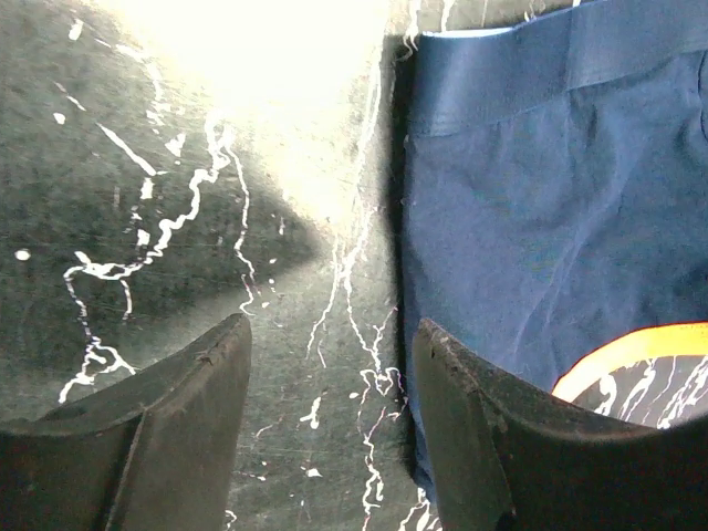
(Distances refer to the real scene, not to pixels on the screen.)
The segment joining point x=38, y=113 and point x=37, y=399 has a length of nine centimetres.
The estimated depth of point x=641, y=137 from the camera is twenty-two centimetres.
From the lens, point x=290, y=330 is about eighteen centimetres away.
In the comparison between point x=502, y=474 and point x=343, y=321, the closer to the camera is point x=502, y=474.
